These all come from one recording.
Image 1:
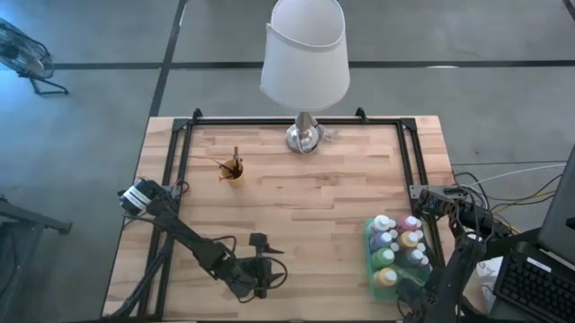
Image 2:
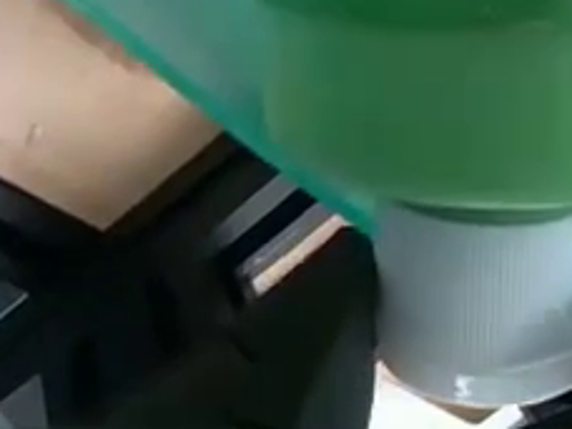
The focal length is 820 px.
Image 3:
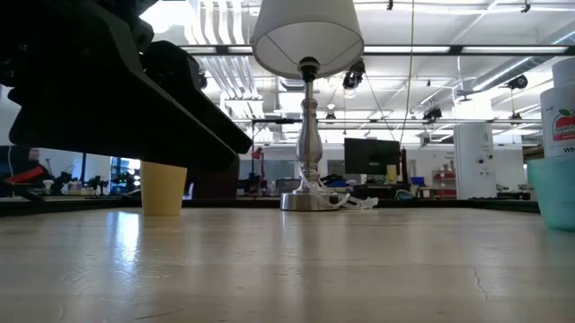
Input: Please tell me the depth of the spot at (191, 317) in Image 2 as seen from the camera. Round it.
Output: 16 centimeters.
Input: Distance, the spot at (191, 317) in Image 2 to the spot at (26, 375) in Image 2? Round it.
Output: 4 centimeters.
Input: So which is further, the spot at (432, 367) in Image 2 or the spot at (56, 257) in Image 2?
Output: The spot at (56, 257) in Image 2.
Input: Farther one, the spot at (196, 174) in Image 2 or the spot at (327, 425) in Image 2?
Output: The spot at (196, 174) in Image 2.
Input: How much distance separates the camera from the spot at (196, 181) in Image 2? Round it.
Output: 17 centimeters.
